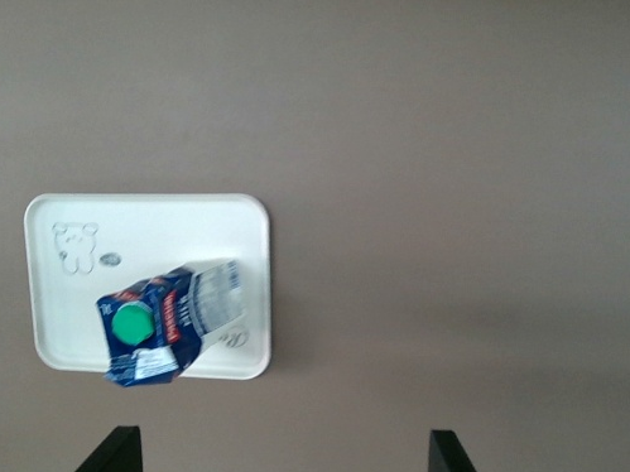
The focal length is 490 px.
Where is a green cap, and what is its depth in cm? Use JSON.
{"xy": [133, 322], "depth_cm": 39.4}
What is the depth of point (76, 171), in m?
0.59
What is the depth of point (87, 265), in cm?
60.9
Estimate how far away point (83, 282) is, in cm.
61.4
